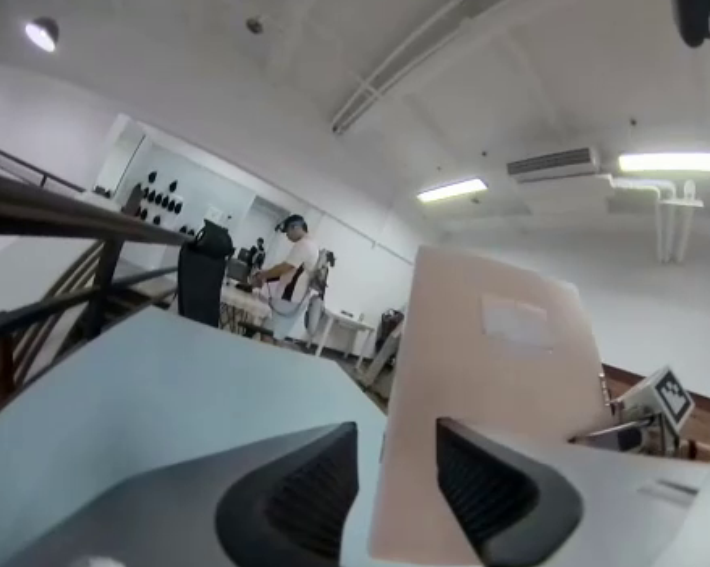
Operator: Camera distance of point (193, 301) (metres)? Roughly is fine. Leave out the unit.
Robot: 1.1
Operator: How far is point (557, 144) from me, looking through this camera (metres)? Roughly is fine. Leave out the unit.
Robot: 1.9
Operator: Any idea how far point (193, 301) is from point (356, 210) (metres)? Roughly is fine. Leave out the unit.
Robot: 3.2
Operator: Point (201, 126) — depth (metres)? Roughly is fine. Leave out the unit.
Robot: 2.9
Operator: What's the spatial distance between point (316, 386) and point (385, 113) (metres)? Roughly is fine. Leave out the unit.
Robot: 3.5
Operator: So how far away from us is point (316, 386) in this picture (metres)? Roughly is fine. Leave out the unit.
Robot: 0.7
Operator: Depth estimate for point (356, 210), please. [metres] Roughly is fine. Leave out the unit.
Robot: 3.9
